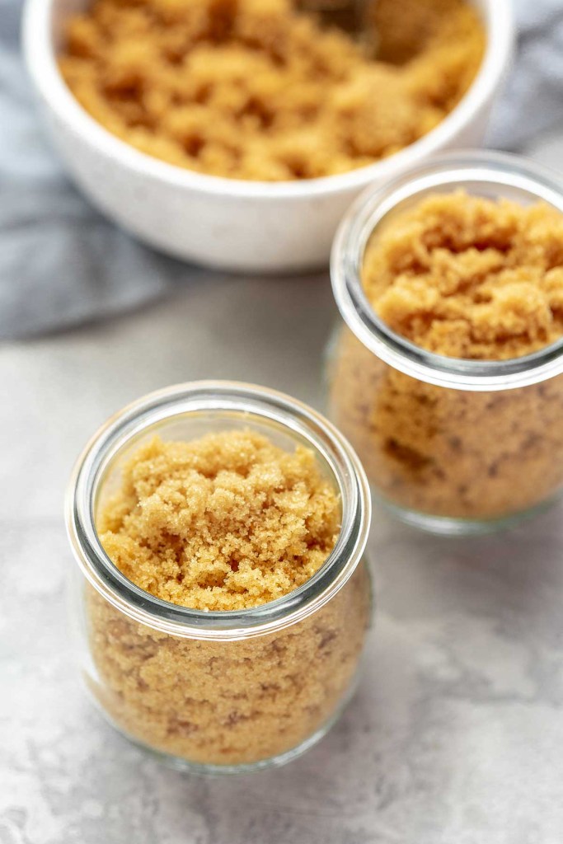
object width the glass jar rim located at (199, 406): 7.0 cm
required jaw opening for the glass jar located at (218, 652): 6.9 cm
the glass jar rim located at (199, 406) depth value: 39.0 cm
depth of the glass jar located at (218, 652): 35.9 cm
